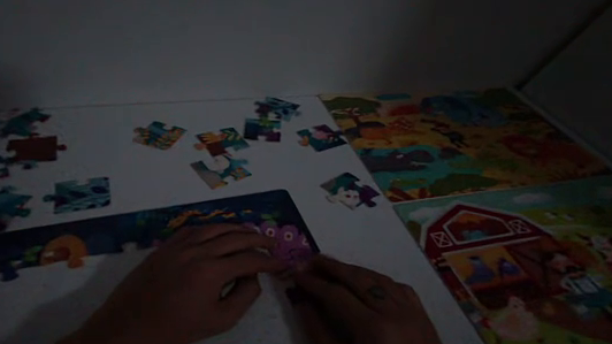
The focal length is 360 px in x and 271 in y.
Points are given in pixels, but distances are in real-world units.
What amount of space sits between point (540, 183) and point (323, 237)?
0.284 meters

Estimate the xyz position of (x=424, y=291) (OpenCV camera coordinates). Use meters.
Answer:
(0.097, 0.132, 0.312)

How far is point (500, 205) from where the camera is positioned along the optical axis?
40.9cm

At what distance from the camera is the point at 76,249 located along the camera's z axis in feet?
0.905

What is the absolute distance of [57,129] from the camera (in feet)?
1.205

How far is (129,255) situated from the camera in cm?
28.1

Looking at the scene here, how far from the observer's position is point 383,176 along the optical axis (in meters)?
0.406

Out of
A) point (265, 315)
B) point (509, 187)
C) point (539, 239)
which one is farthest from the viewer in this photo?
point (509, 187)

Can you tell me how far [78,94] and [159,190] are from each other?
0.211 m

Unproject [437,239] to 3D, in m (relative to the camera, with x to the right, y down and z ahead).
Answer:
(0.123, 0.085, 0.357)

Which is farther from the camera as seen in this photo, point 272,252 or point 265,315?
point 272,252

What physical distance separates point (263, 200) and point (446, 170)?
0.222 metres

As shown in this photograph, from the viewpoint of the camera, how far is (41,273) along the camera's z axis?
0.843 ft

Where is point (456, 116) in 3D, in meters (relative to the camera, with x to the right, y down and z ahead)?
(0.203, -0.102, 0.522)

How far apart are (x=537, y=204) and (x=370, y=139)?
0.658 feet

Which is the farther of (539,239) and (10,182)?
(539,239)

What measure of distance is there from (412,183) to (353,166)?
6.8 cm

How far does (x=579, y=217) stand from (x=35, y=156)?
57.7 cm

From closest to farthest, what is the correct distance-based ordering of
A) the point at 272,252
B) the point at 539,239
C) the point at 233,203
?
the point at 272,252 < the point at 233,203 < the point at 539,239

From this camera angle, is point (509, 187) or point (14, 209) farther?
point (509, 187)

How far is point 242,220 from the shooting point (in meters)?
0.328

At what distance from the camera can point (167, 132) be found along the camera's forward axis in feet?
1.289

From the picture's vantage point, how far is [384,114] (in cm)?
49.4
